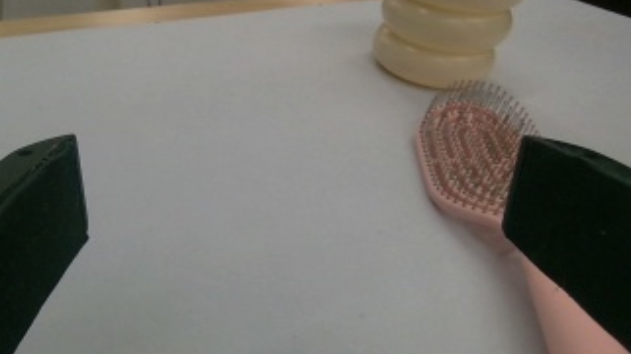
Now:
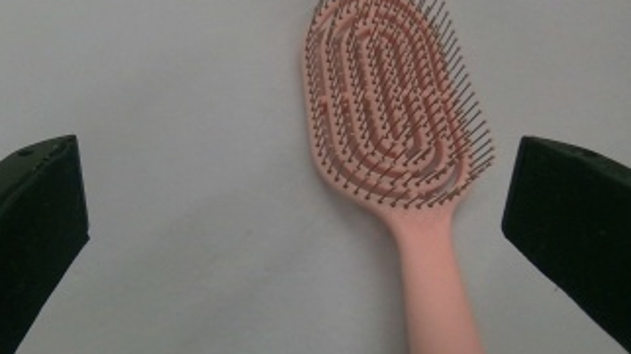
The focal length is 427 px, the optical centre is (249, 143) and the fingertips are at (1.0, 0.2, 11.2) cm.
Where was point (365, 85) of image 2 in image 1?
[469, 155]
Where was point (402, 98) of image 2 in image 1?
[499, 167]
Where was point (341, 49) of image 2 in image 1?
[449, 135]
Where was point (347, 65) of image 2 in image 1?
[454, 143]
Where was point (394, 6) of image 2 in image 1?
[486, 116]
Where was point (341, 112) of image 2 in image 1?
[453, 168]
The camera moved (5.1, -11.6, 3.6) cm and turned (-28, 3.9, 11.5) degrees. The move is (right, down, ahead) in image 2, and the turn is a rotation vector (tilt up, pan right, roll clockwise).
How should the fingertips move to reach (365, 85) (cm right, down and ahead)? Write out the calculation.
In image 1: (469, 155)
Lens distortion: small
With the camera's turn undone = (469, 155) rotated by (28, -3.9, -11.5) degrees = (436, -113)
Parallax in y = -113 - 85 = -198 px
Pixels from centre = -113 - 143 = -256 px
Depth = (focal length * move down - pixels from centre * move ahead) / parallax = (427 * (-11.6) - (-256) * 3.6) / (-198) = (-4953.2 - (-921.6)) / (-198) = -4031.6 / (-198) = 20.4 cm
Right of the camera = (x - centre x) * depth / focal length = (365 - 249) * 20.4 / 427 = 5.5 cm
Down from the camera = (y - centre y) * depth / focal length = (85 - 143) * 20.4 / 427 = -2.8 cm
From the fingertips = (right, down, depth) - fingertips = (5.5, -2.8, 20.4) - (1.0, 0.2, 11.2) = (4.5, -3.0, 9.2) cm
Would the fingertips close on that exact spot? no
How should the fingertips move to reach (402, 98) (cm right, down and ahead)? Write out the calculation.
In image 1: (499, 167)
Lens distortion: small
With the camera's turn undone = (499, 167) rotated by (28, -3.9, -11.5) degrees = (468, -105)
Parallax in y = -105 - 98 = -203 px
Pixels from centre = -105 - 143 = -248 px
Depth = (focal length * move down - pixels from centre * move ahead) / parallax = (427 * (-11.6) - (-248) * 3.6) / (-203) = (-4953.2 - (-892.8)) / (-203) = -4060.4 / (-203) = 20.0 cm
Right of the camera = (x - centre x) * depth / focal length = (402 - 249) * 20.0 / 427 = 7.2 cm
Down from the camera = (y - centre y) * depth / focal length = (98 - 143) * 20.0 / 427 = -2.1 cm
From the fingertips = (right, down, depth) - fingertips = (7.2, -2.1, 20.0) - (1.0, 0.2, 11.2) = (6.2, -2.3, 8.8) cm
Would the fingertips close on that exact spot? no
